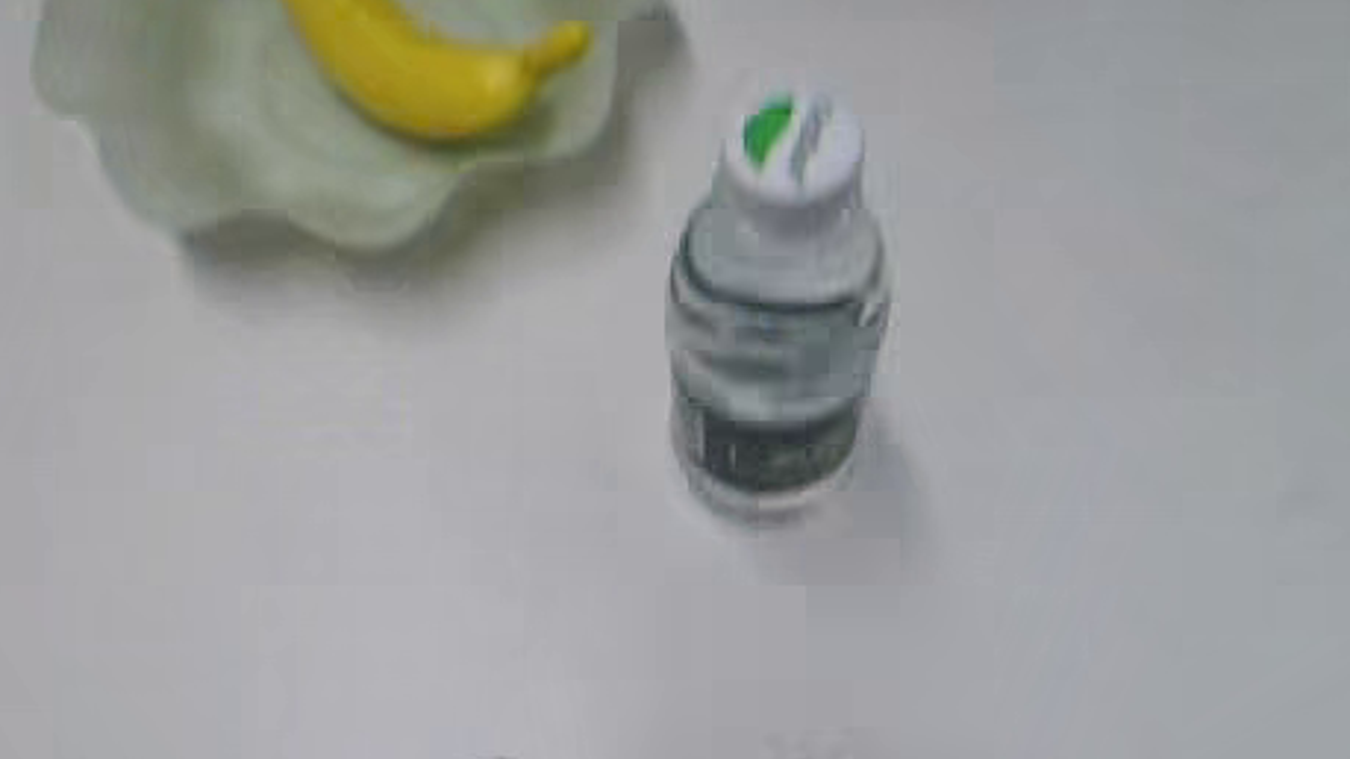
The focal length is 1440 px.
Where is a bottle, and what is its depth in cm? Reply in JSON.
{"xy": [775, 351], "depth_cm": 35.8}
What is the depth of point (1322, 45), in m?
0.524
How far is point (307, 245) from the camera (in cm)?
51.3
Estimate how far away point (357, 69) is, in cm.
50.5
